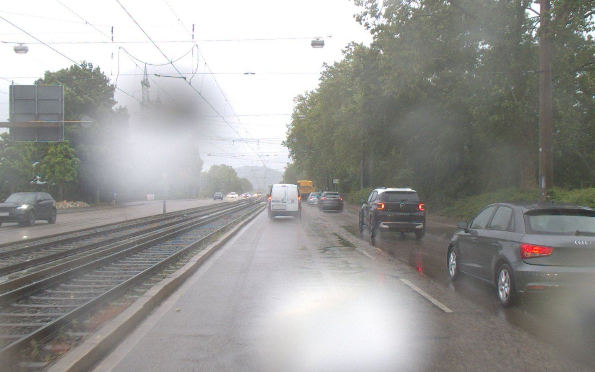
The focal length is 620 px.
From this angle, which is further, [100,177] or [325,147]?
[325,147]

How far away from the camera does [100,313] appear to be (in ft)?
24.3

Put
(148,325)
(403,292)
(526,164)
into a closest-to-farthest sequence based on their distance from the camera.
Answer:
(148,325) → (403,292) → (526,164)

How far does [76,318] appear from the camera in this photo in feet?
25.5

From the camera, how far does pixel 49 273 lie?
41.3 ft

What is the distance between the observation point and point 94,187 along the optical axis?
244ft

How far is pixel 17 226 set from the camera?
29.1 m

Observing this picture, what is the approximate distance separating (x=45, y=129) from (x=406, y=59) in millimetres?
25967

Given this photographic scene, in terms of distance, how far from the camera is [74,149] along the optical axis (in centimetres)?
6472

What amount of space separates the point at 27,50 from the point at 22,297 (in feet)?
82.5

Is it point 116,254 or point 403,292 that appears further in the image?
point 116,254

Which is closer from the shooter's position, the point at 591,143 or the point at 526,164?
the point at 526,164

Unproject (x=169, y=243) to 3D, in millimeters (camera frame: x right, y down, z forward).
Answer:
(-4160, 1760, 20194)

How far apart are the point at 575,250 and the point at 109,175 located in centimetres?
7092

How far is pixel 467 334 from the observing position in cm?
667

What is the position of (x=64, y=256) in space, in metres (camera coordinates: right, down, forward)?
(-6.01, 1.73, 16.04)

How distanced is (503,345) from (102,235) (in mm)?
18607

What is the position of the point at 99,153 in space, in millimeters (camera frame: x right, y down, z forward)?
(-22078, -3441, 69314)

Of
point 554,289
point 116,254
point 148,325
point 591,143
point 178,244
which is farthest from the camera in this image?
point 591,143

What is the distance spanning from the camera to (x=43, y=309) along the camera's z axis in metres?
8.94

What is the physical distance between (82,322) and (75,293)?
270 cm

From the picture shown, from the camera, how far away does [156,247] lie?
18.6 metres

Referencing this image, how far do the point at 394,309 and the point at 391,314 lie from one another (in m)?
0.17
